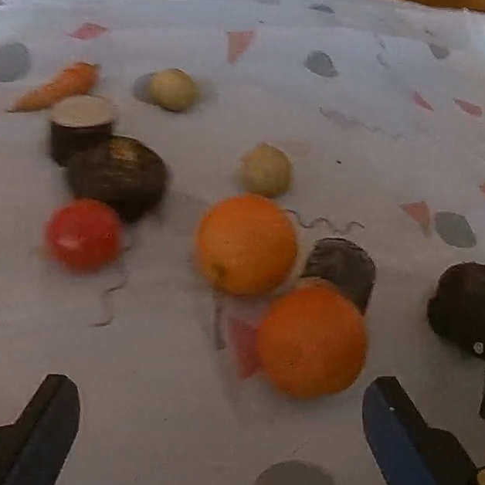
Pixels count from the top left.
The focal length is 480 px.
Looking at the front of a transparency of this image, is the carrot on the right or left of the small orange fruit seen at (247, 239)? Format: JSON -> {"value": "left"}
If I push the carrot from its right side, will it move away from the centre or toward the centre of the photo? Format: JSON -> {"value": "away from the centre"}
Shifting my gaze from the small orange fruit seen at (247, 239) to the red tomato seen at (84, 232) in this shot, do my eyes move left or right? Format: JSON -> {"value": "left"}
Which has less clearance from the photo's top edge, the carrot or the red tomato seen at (84, 232)? Format: JSON -> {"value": "the carrot"}
Is it true that the carrot is closer to the camera than the red tomato seen at (84, 232)? Format: JSON -> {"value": "no"}
